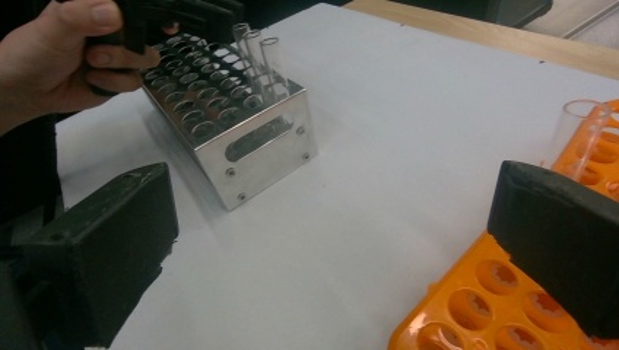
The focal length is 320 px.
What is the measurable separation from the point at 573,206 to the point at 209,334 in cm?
21.2

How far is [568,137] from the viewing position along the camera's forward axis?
134 millimetres

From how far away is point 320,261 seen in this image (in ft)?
0.756

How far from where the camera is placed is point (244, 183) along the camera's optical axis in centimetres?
27.1

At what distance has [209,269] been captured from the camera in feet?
0.798

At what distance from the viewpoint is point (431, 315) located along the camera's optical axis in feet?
0.481

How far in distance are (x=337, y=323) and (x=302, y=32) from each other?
1.485ft

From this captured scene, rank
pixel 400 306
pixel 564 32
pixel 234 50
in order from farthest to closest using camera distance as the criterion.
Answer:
1. pixel 564 32
2. pixel 234 50
3. pixel 400 306

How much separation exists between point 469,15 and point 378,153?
4.720ft

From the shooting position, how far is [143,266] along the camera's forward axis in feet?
0.236

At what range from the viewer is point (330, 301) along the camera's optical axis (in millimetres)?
209

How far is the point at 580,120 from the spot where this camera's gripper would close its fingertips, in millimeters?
106

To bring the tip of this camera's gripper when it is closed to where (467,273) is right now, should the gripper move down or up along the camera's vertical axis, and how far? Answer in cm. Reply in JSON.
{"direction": "down", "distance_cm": 4.3}

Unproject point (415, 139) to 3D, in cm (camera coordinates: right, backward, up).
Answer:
(10.0, -30.0, 3.3)

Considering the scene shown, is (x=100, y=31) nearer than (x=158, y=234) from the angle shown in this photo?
No

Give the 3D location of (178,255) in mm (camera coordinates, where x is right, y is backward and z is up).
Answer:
(-106, -257, -66)

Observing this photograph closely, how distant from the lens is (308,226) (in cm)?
25.4

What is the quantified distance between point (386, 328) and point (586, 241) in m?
0.154

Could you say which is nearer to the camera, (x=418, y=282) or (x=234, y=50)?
(x=418, y=282)

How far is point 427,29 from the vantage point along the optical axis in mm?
489

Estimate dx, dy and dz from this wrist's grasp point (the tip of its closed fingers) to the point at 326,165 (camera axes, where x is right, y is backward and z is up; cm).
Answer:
(0.7, -18.5, 1.5)

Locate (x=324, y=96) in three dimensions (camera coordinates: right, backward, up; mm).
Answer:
(19, -375, 92)

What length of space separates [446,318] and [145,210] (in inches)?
5.36

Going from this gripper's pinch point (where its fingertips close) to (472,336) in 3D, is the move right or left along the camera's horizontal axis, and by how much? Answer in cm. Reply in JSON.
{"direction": "right", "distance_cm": 6.2}

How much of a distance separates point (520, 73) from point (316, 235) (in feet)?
0.940

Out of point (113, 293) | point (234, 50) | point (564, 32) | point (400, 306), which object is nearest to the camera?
point (113, 293)

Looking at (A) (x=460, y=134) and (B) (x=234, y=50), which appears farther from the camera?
(B) (x=234, y=50)
